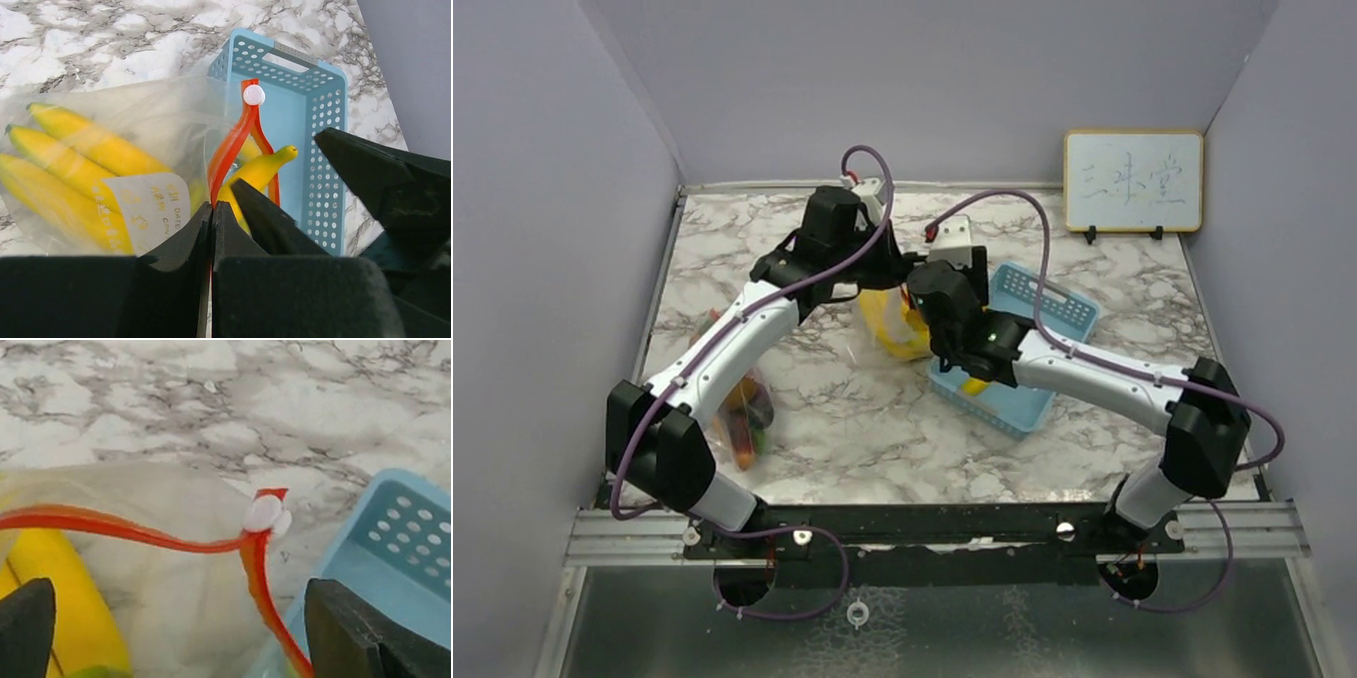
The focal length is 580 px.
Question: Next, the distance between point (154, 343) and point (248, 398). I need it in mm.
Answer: 91 millimeters

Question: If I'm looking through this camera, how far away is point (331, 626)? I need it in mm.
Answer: 123 millimeters

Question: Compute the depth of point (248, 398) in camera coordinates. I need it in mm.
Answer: 462 millimeters

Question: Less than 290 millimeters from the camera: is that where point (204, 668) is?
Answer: no

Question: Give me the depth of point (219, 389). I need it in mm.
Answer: 462 millimeters

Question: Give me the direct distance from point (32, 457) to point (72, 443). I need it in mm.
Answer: 30 millimeters

